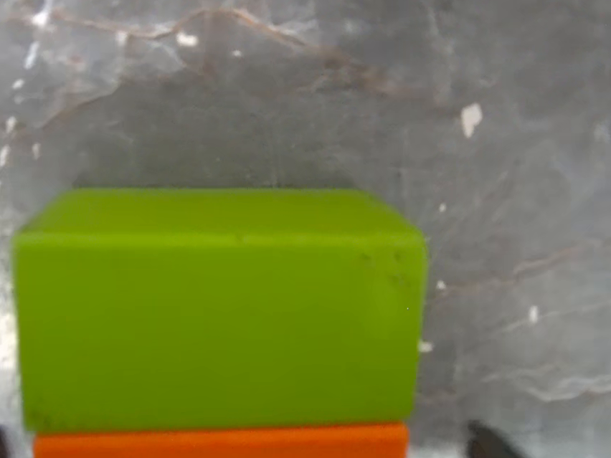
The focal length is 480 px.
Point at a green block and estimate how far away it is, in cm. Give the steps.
Location: (212, 308)
Endpoints: (17, 312), (422, 302)
Span in the image = √((422 - 17)² + (312 - 302)²) = 405 px
Actual span ≈ 5.9 cm
Distance = focal length × actual span / span in the image = 480 × 5.9 / 405 = 7.0 cm
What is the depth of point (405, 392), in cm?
7.5
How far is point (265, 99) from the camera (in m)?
0.094
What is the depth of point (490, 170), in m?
0.100
